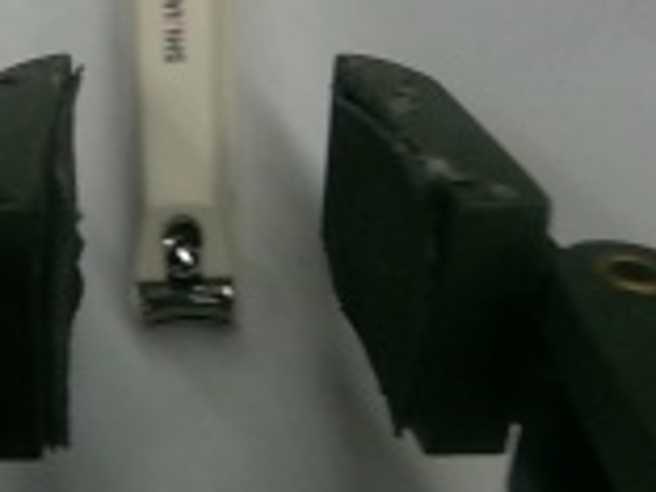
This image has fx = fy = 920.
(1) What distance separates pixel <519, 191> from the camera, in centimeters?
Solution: 7.8 cm.
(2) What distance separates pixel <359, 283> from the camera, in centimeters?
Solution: 9.3 cm.
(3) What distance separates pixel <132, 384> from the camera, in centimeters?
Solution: 11.2 cm.
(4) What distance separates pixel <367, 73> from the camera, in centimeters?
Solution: 9.5 cm.
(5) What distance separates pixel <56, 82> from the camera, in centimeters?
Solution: 9.1 cm.
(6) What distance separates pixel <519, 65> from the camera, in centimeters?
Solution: 12.6 cm.
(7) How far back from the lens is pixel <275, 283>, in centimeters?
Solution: 11.6 cm.
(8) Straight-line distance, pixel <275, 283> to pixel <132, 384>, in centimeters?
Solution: 2.2 cm.
